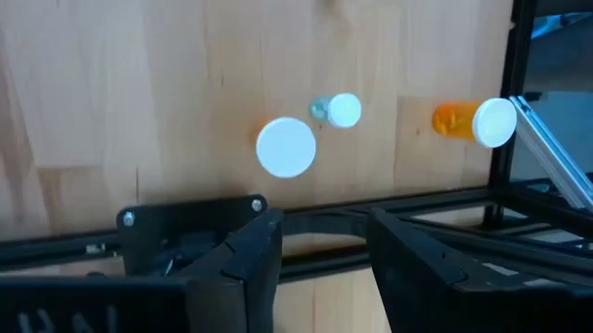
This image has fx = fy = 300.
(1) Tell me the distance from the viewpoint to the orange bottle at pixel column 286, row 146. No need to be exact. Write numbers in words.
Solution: Twenty-two centimetres
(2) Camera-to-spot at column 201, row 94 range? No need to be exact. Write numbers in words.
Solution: Twenty-six centimetres
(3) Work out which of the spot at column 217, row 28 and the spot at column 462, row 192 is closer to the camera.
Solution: The spot at column 217, row 28
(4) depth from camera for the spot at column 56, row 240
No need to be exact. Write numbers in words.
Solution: Twenty-four centimetres
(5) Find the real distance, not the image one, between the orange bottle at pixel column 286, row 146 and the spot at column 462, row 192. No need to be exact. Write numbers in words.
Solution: Twenty-four centimetres
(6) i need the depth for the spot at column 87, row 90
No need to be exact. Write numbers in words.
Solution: Twenty-three centimetres
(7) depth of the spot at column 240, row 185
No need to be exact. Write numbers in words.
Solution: Twenty-eight centimetres
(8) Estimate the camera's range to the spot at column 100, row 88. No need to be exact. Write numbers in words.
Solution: Twenty-four centimetres
